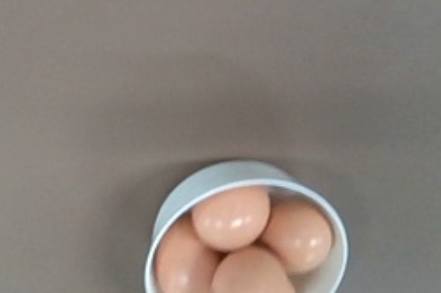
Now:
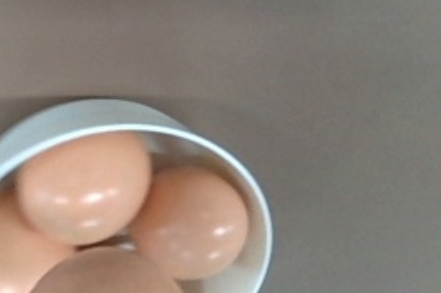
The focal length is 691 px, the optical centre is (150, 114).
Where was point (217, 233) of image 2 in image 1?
[312, 243]
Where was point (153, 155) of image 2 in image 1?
[271, 195]
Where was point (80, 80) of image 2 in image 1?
[225, 149]
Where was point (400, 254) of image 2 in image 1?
out of view
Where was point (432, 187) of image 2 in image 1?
out of view
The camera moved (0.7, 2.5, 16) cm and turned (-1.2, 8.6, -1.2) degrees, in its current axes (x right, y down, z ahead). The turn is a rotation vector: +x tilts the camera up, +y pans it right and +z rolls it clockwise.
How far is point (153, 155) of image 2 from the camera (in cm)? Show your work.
In image 1: (271, 195)
Lens distortion: small
Without the rotation = (271, 195) rotated by (1.2, -8.6, 1.2) degrees = (164, 181)
Parallax in y = 181 - 155 = 26 px
Pixels from centre = 181 - 114 = 67 px
Depth = (focal length * move down - pixels from centre * move ahead) / parallax = (691 * 2.5 - 67 * 16) / 26 = (1727.5 - 1072) / 26 = 655.5 / 26 = 25.2 cm
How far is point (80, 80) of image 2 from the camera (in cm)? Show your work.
In image 1: (225, 149)
Lens distortion: small
Without the rotation = (225, 149) rotated by (1.2, -8.6, 1.2) degrees = (120, 135)
Parallax in y = 135 - 80 = 55 px
Pixels from centre = 135 - 114 = 21 px
Depth = (focal length * move down - pixels from centre * move ahead) / parallax = (691 * 2.5 - 21 * 16) / 55 = (1727.5 - 336) / 55 = 1391.5 / 55 = 25.3 cm
